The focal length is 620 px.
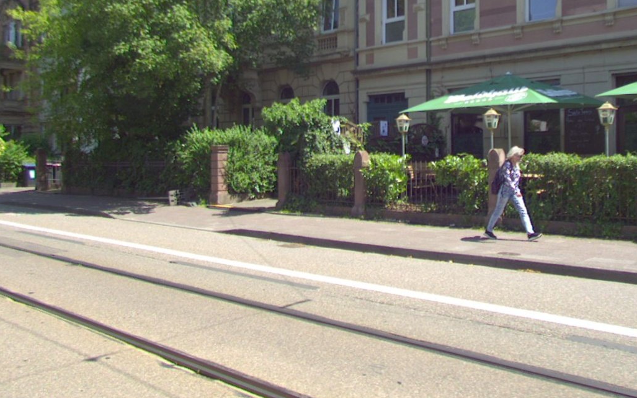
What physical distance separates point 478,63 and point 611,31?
4.09 meters

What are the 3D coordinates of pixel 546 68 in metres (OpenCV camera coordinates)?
(6.39, -3.54, 16.76)

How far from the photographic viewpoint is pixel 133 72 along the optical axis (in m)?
17.7

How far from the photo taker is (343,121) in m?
16.3

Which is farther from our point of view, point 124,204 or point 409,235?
point 124,204

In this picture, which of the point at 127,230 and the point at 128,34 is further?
the point at 128,34

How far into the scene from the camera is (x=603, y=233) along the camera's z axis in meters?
9.76

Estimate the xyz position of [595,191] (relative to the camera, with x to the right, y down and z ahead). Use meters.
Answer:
(4.88, -0.12, 10.61)

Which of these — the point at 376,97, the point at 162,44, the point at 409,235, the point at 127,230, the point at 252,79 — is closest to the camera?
the point at 409,235

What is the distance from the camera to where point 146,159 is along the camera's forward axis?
20.9 meters

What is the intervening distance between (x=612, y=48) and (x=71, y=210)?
588 inches

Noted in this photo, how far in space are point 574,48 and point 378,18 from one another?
23.5ft

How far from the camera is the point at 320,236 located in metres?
11.3

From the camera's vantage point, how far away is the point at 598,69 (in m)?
15.7

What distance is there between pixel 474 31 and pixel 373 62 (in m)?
3.82

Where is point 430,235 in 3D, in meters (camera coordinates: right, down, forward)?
(1.86, 0.59, 10.16)

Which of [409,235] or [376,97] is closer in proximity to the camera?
[409,235]

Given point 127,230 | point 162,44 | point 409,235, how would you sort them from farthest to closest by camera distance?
point 162,44
point 127,230
point 409,235

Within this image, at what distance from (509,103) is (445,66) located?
4.44 meters

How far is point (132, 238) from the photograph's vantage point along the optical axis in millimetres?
10844

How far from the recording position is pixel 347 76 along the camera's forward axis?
72.4 ft

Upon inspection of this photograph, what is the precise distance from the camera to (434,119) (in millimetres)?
19337

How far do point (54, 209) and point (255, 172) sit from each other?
5490 millimetres
